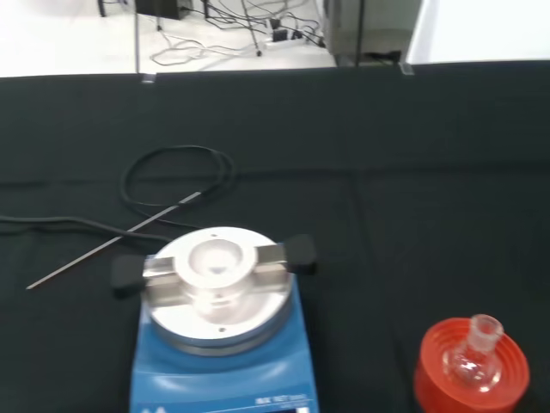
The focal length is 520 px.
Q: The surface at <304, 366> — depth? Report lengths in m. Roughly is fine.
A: Somewhere near 0.47 m.
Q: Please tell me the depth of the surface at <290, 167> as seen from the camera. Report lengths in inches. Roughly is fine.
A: Close to 31 in.
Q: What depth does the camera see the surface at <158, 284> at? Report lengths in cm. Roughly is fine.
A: Roughly 48 cm.
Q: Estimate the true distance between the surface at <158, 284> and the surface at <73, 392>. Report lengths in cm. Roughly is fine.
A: Approximately 14 cm.
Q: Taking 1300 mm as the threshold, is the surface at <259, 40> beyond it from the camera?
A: Yes.
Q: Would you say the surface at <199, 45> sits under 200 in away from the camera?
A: Yes.
